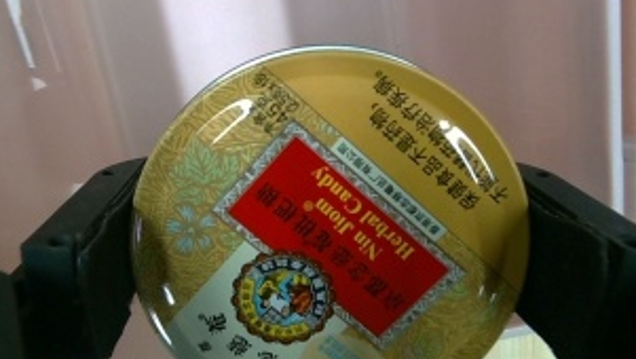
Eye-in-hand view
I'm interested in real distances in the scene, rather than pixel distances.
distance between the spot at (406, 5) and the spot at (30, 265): 20.2 cm
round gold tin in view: Yes
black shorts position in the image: Can't see any black shorts
